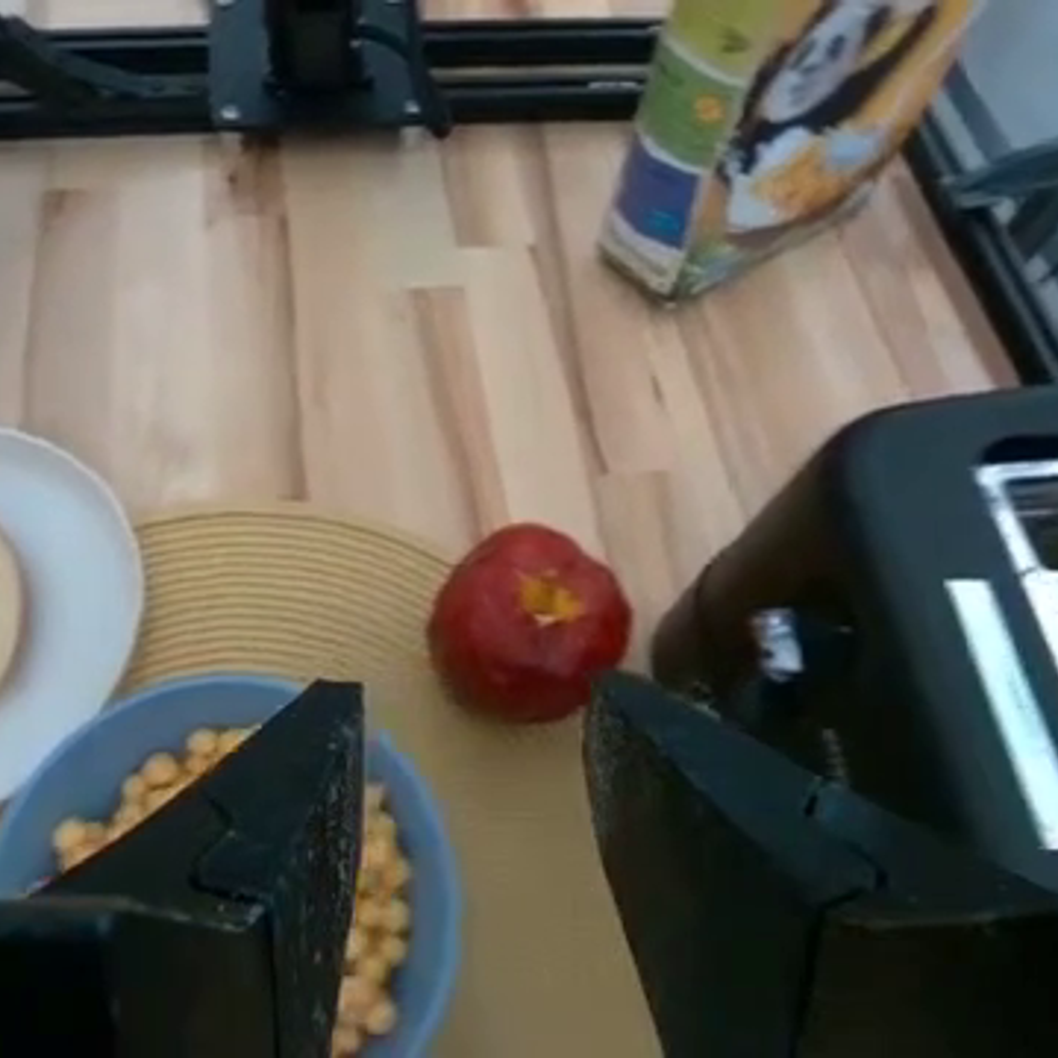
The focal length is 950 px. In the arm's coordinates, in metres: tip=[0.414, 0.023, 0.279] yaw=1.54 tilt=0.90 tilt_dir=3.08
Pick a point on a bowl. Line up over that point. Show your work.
Bowl: pixel (145, 724)
Spot straight below the gripper: (392, 968)
Offset right in the picture ≈ -0.090 m
Offset up in the picture ≈ 0.075 m
Picture right, in the arm's axes = (cos(yaw), sin(yaw)) = (cos(1.54), sin(1.54)) = (0.031, 1.000)
Picture up, in the arm's axes = (-sin(yaw), cos(yaw)) = (-1.000, 0.031)
Move = offset right × picture right + offset up × picture up = -0.090 × (0.031, 1.000) + 0.075 × (-1.000, 0.031) = (-0.078, -0.088) m
New position = tip + move = (0.414, 0.023) + (-0.078, -0.088) = (0.336, -0.065) m
Distance to move = √((-0.078)² + (-0.088)²) = 0.118 m
Lined up to begin with (within 0.02 m)? 0.118 ≥ 0.02, so no
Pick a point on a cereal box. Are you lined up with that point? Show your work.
Cereal box: pixel (792, 86)
Spot straight below the gripper: (392, 968)
Offset right in the picture ≈ 0.173 m
Offset up in the picture ≈ 0.355 m
Picture right, in the arm's axes = (cos(yaw), sin(yaw)) = (cos(1.54), sin(1.54)) = (0.031, 1.000)
Picture up, in the arm's axes = (-sin(yaw), cos(yaw)) = (-1.000, 0.031)
Move = offset right × picture right + offset up × picture up = 0.173 × (0.031, 1.000) + 0.355 × (-1.000, 0.031) = (-0.350, 0.184) m
New position = tip + move = (0.414, 0.023) + (-0.350, 0.184) = (0.064, 0.207) m
Distance to move = √((-0.350)² + 0.184²) = 0.395 m
Lined up (within 0.02 m)? 0.395 ≥ 0.02, so no
